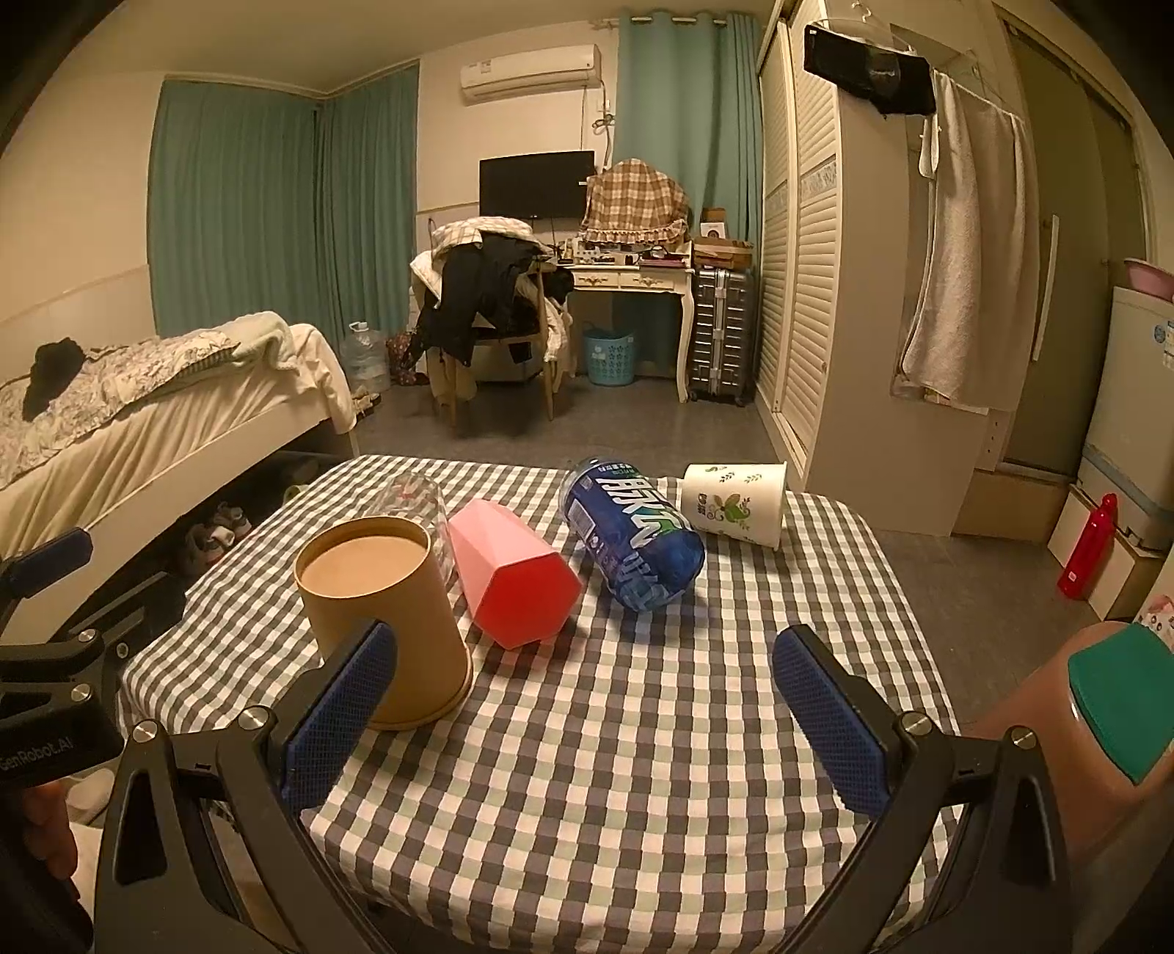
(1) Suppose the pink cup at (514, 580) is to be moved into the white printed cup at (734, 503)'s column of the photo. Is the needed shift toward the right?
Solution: yes
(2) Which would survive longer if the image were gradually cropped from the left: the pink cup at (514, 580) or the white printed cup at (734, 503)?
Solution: the white printed cup
